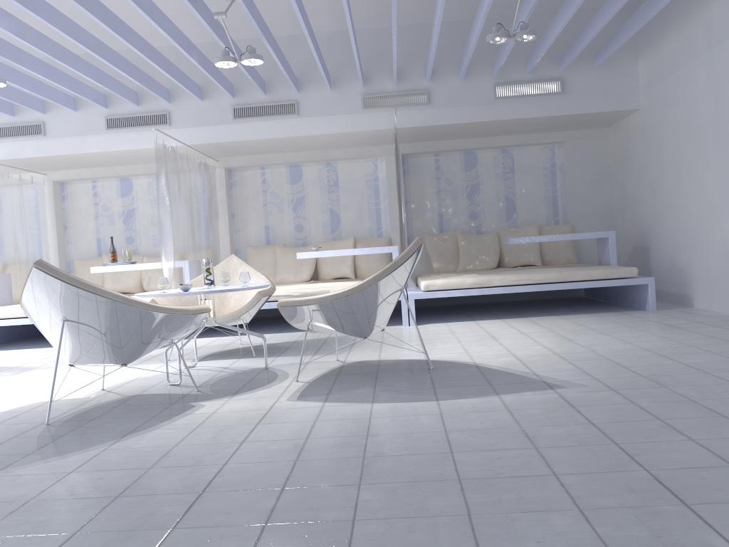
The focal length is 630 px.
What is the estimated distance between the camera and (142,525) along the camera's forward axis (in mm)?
1673

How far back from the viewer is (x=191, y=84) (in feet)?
21.3

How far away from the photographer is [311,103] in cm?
676

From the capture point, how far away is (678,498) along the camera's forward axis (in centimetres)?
161

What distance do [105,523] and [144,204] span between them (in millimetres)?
6933

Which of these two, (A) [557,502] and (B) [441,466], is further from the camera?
(B) [441,466]

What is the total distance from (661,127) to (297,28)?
3.79 m

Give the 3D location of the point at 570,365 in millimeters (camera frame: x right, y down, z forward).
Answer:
(1123, 498, 3439)

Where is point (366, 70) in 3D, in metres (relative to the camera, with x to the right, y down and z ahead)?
(0.02, -2.16, 6.72)

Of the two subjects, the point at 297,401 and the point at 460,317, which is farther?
the point at 460,317

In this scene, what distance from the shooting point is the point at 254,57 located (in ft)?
15.9

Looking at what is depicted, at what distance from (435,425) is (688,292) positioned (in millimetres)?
4318

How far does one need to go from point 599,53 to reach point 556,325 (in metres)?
3.05

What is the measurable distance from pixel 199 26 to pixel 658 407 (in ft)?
18.5

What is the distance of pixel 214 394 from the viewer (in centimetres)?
330

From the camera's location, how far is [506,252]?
7.56 m

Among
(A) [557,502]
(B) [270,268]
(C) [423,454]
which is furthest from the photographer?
(B) [270,268]

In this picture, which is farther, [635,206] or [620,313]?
[635,206]

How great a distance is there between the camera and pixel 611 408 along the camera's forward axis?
8.21ft

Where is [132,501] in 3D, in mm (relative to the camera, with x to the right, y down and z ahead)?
(-680, 668, 1853)

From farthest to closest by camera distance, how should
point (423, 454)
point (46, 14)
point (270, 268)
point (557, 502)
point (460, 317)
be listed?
point (270, 268)
point (460, 317)
point (46, 14)
point (423, 454)
point (557, 502)

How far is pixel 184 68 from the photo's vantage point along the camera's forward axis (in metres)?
6.82

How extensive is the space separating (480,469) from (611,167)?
21.4 ft
